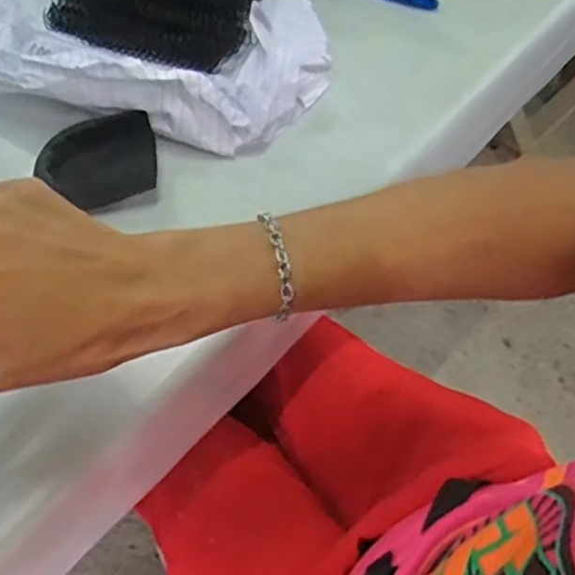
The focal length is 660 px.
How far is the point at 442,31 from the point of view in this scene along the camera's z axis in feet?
1.871

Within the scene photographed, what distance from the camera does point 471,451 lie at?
1.800 feet

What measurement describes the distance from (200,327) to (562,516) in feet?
0.599

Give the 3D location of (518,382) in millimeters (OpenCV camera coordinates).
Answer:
(431, 177, 1275)

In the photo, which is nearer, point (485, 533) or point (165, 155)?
point (485, 533)

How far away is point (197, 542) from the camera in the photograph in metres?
0.573

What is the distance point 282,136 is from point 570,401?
999mm

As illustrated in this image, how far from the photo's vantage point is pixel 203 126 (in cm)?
47.4

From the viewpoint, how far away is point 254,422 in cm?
70.9

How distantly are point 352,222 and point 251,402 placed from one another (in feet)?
1.464

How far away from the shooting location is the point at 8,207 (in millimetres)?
254

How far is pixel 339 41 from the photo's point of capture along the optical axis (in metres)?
0.541

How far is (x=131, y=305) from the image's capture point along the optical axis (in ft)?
0.863

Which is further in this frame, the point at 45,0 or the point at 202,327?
the point at 45,0

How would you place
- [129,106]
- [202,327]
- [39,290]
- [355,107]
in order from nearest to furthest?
1. [39,290]
2. [202,327]
3. [129,106]
4. [355,107]

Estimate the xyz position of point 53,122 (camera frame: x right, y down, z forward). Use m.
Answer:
(-0.181, -0.128, 0.495)

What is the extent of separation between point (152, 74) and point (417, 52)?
0.238 m

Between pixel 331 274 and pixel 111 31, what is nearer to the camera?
pixel 331 274

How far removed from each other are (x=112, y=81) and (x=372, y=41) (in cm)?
22.4

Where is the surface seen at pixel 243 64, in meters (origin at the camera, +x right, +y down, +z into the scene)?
(-0.034, -0.171, 0.501)

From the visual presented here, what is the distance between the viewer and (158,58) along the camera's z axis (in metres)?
0.524

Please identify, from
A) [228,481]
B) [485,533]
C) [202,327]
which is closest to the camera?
[202,327]

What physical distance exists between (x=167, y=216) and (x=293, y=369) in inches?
8.91
